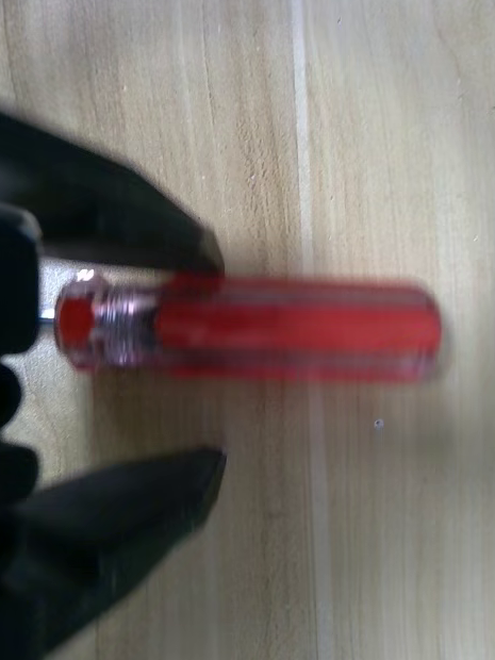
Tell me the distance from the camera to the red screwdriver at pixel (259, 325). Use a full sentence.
The red screwdriver at pixel (259, 325) appears at a camera distance of 100 mm.
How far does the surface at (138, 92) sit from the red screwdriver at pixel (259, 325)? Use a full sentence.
The distance of the red screwdriver at pixel (259, 325) from the surface at (138, 92) is about 78 mm.
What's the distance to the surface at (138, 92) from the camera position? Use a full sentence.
Seen from the camera, the surface at (138, 92) lies at a depth of 119 mm.
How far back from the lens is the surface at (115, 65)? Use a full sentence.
Seen from the camera, the surface at (115, 65) lies at a depth of 119 mm.
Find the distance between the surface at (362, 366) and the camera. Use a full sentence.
The z-distance from the camera to the surface at (362, 366) is 103 mm.
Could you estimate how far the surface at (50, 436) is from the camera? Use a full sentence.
The surface at (50, 436) is at a depth of 110 mm.
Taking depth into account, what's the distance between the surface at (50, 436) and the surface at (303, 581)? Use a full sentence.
The segment joining the surface at (50, 436) and the surface at (303, 581) has a length of 78 mm.
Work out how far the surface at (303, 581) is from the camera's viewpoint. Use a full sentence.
In camera coordinates, the surface at (303, 581) has a depth of 112 mm.
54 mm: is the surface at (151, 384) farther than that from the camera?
yes
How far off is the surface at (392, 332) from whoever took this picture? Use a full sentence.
The distance between the lens and the surface at (392, 332) is 99 mm.
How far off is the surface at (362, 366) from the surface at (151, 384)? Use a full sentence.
The distance separating the surface at (151, 384) and the surface at (362, 366) is roughly 54 mm.
